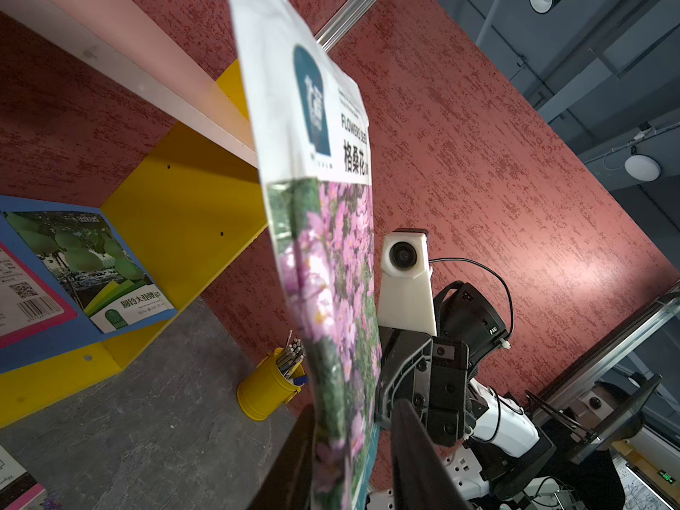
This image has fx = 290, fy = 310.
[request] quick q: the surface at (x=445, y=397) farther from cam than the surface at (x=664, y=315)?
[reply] no
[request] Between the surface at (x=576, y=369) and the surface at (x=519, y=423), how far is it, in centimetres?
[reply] 45.9 cm
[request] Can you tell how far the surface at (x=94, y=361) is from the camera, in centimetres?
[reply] 45.1 cm
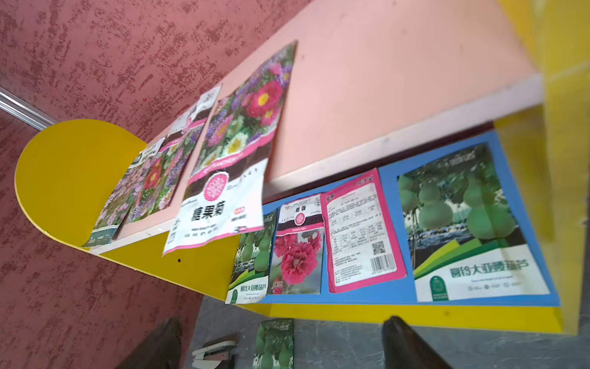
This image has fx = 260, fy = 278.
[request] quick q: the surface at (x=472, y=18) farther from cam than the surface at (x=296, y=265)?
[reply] no
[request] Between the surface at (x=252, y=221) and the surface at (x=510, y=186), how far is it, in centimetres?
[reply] 32.0 cm
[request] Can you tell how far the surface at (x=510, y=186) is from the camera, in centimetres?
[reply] 31.1 cm
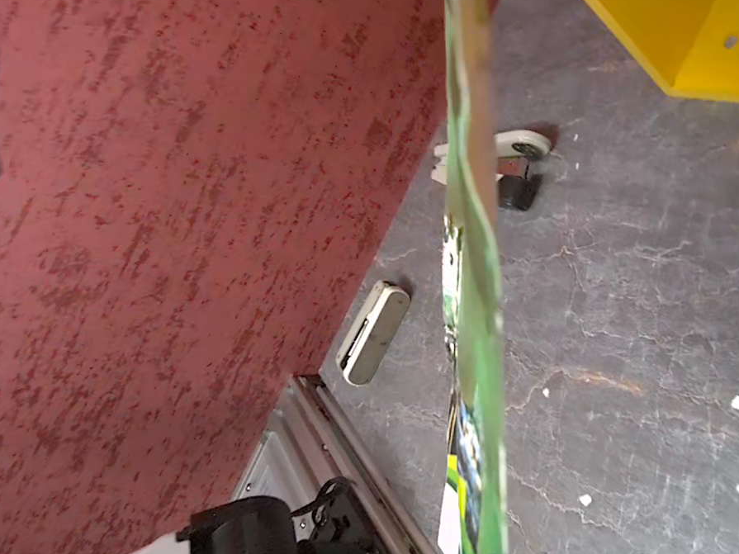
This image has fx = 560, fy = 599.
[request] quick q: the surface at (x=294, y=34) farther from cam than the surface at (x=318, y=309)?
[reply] no
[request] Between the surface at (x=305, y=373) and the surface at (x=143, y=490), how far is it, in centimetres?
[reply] 21.9 cm
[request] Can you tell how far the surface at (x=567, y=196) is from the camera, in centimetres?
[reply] 44.5 cm
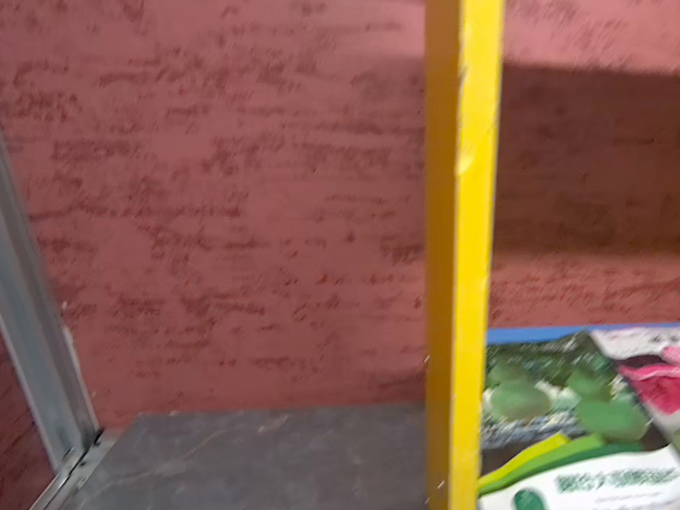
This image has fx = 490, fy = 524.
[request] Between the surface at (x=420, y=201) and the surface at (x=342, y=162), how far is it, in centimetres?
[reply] 8.1 cm
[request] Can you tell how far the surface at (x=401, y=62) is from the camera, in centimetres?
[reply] 46.4 cm
